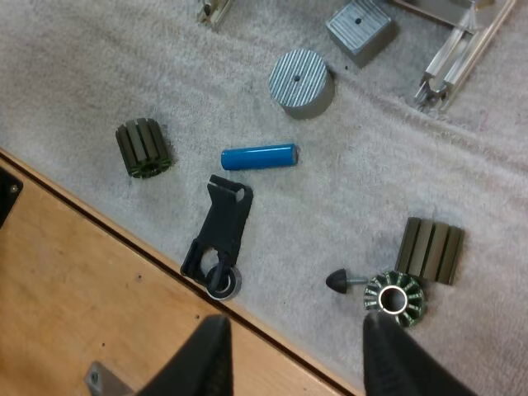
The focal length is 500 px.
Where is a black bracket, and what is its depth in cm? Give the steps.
Location: (221, 235)
Edge pixels: (206, 290), (240, 183)
Span in the image = √((240 - 206)² + (290 - 183)²) = 112 px
True span ≈ 9.4 cm
Distance from the camera = focal length · true span / span in the image = 500 · 9.4 / 112 = 42.0 cm
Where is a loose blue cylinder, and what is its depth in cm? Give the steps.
Location: (257, 157)
Edge pixels: (220, 161), (297, 154)
Span in the image = √((297 - 220)² + (161 - 154)²) = 77 px
True span ≈ 6.7 cm
Distance from the camera = focal length · true span / span in the image = 500 · 6.7 / 77 = 43.5 cm
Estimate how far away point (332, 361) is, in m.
0.39
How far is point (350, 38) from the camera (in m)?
0.40
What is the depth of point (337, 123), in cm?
41.8
